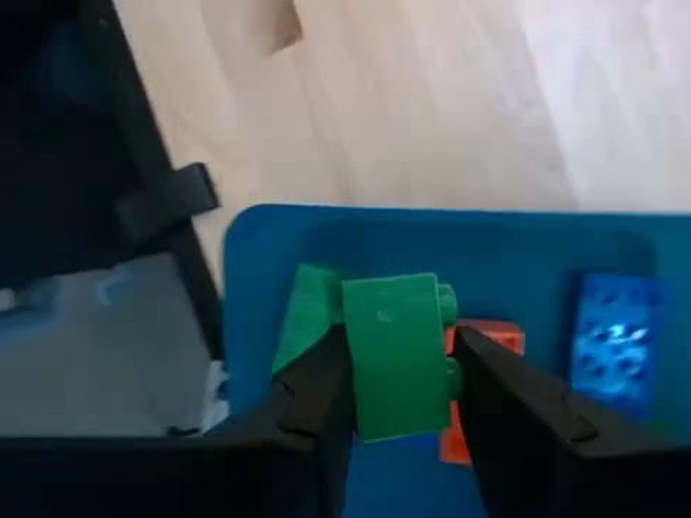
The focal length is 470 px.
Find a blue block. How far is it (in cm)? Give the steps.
Location: (612, 346)
Opposite edges: (572, 338), (657, 348)
Apparent size = √((657 - 572)² + (348 - 338)²) = 86 px
Actual size ≈ 3.3 cm
Depth = focal length × actual size / apparent size = 470 × 3.3 / 86 = 18.0 cm
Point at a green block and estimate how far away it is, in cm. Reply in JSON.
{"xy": [395, 353], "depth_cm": 9.2}
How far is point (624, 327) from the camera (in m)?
0.192
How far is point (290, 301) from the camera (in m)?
0.205
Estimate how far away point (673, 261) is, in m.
0.200
